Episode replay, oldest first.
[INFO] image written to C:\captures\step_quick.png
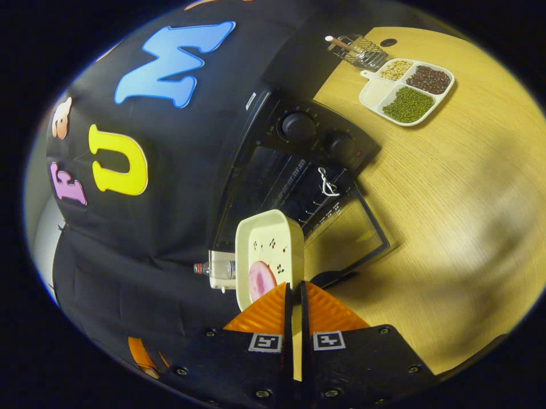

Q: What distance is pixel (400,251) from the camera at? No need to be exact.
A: About 7 in.
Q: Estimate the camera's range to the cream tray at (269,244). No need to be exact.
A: About 8 in.
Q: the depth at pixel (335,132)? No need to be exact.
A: About 8 in.
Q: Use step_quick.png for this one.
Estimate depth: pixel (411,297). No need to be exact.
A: About 6 in.
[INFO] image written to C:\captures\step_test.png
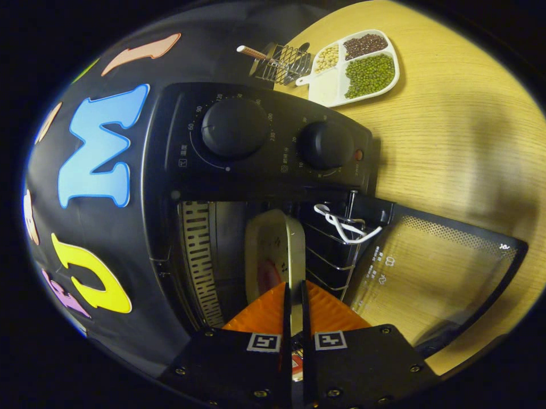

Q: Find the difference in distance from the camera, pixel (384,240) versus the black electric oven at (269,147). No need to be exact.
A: About 1 in.
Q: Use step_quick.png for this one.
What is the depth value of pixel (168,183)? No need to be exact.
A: About 23 in.
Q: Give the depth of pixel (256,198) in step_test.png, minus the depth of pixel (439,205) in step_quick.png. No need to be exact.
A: -1 in.
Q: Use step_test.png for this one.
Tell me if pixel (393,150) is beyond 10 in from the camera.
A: No.
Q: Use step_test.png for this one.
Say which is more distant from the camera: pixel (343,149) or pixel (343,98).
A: Pixel (343,98).
